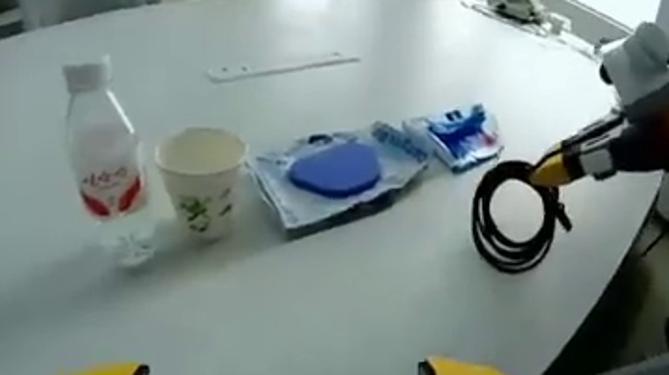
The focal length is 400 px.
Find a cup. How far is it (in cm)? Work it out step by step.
Position in the image: (200, 159)
Edges: (187, 228), (205, 129)
Apparent size = √((205 − 187)² + (228 − 129)²) = 101 px
Physical size ≈ 8.7 cm
Distance = focal length × physical size / apparent size = 400 × 8.7 / 101 = 34.5 cm
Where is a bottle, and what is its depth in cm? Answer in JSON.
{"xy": [99, 133], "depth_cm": 23.5}
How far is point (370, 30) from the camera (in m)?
0.88
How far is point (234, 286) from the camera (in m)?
0.31
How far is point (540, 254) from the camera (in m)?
0.34
